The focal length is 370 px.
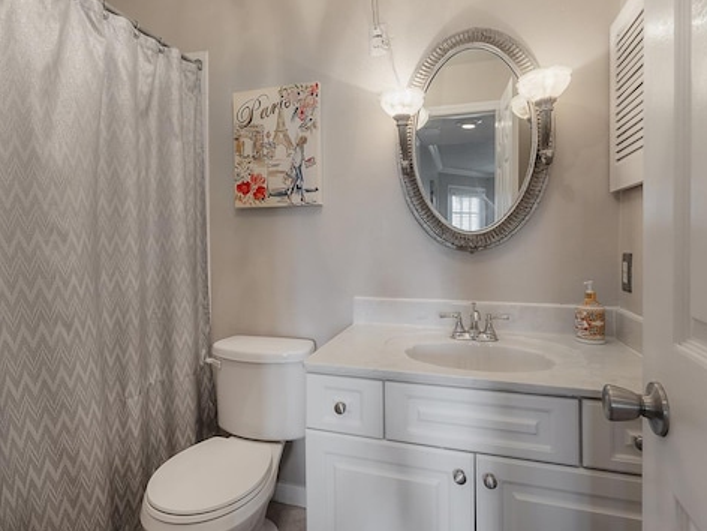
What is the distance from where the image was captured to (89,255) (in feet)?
3.84

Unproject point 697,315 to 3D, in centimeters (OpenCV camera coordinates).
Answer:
(39, 6, 44)

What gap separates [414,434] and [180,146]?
1402 mm

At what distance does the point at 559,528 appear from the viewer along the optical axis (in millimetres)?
933

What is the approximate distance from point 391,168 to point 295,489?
1.46 m

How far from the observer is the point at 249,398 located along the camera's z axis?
4.76 ft

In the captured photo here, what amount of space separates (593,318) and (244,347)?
1263 mm

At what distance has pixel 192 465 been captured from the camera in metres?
1.25

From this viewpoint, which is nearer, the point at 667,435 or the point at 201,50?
the point at 667,435

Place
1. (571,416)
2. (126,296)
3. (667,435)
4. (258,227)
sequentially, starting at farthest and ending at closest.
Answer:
(258,227) → (126,296) → (571,416) → (667,435)

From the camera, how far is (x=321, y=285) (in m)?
1.58

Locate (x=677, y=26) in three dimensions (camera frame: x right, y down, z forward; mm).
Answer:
(398, -295, 460)

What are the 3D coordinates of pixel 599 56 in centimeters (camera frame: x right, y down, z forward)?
(85, -72, 129)

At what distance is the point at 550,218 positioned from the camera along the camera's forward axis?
135cm

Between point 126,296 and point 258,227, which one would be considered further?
point 258,227

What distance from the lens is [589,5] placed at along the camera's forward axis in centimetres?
129

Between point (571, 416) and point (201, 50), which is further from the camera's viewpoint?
point (201, 50)

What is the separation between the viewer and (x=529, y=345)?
4.16ft

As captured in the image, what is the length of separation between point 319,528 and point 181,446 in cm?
76

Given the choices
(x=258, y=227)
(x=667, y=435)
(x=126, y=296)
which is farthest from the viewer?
(x=258, y=227)

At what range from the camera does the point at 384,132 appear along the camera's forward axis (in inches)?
58.1

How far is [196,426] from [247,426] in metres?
0.36

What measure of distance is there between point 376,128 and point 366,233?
16.7 inches
